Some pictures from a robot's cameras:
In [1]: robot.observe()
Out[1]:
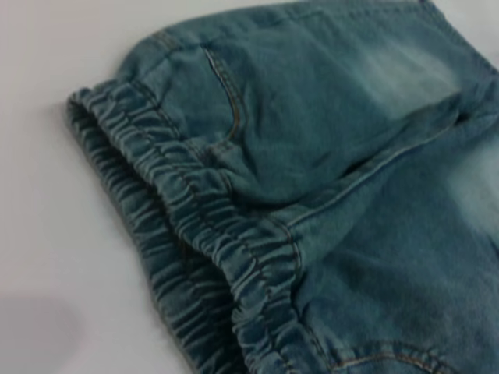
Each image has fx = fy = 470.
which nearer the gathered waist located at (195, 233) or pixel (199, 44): gathered waist located at (195, 233)
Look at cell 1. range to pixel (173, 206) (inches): 9.8
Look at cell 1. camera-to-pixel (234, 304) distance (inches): 9.5
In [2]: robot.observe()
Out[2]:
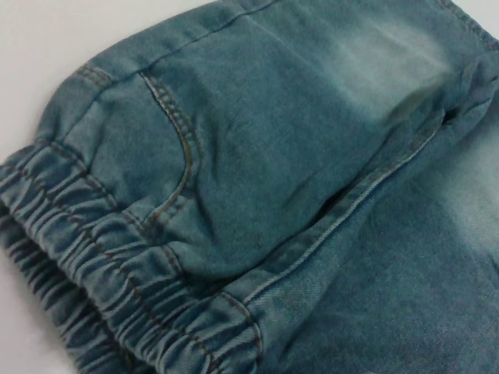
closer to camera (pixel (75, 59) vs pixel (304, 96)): pixel (75, 59)
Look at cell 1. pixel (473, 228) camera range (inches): 14.4
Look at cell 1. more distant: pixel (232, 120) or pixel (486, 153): pixel (486, 153)
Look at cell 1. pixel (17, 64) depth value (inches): 11.0
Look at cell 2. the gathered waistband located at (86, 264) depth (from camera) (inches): 8.5
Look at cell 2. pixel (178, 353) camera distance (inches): 8.2
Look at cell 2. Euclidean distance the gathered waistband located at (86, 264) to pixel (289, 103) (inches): 7.4
